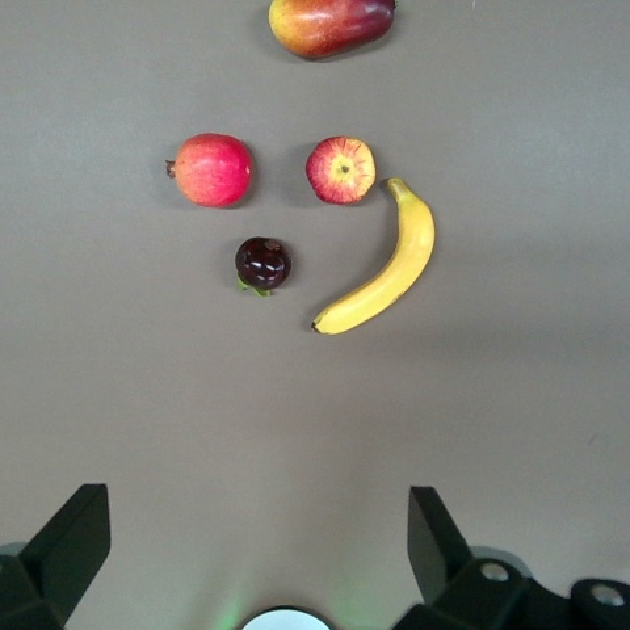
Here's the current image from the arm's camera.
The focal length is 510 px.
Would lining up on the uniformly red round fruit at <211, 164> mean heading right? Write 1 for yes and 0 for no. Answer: 0
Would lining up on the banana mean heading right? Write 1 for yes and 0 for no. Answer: 1
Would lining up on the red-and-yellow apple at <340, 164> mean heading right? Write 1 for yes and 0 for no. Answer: 1
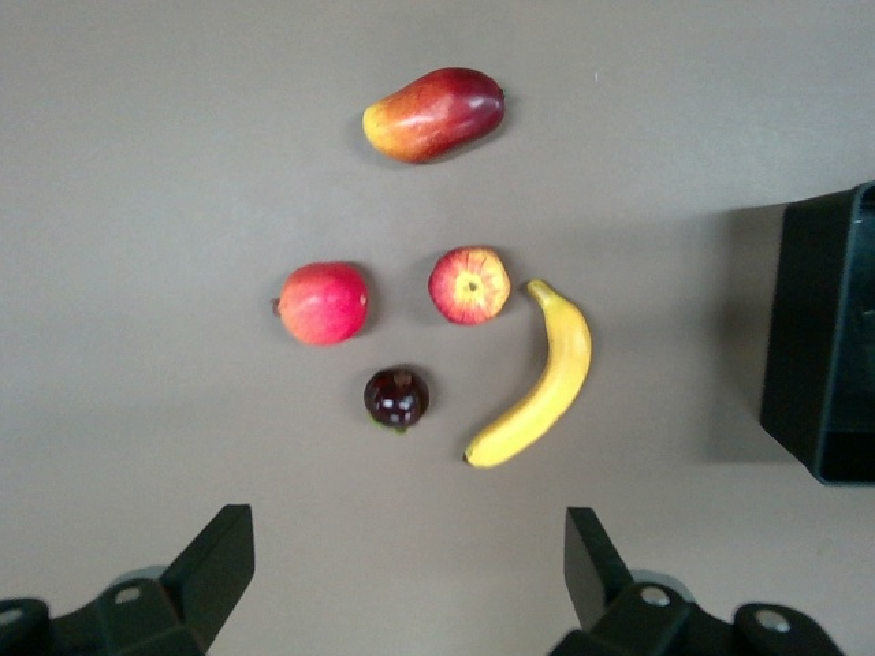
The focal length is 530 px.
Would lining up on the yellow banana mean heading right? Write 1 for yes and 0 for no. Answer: 1
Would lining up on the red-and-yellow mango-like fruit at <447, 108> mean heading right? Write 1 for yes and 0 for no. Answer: 1
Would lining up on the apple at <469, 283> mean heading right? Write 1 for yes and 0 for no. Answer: 1
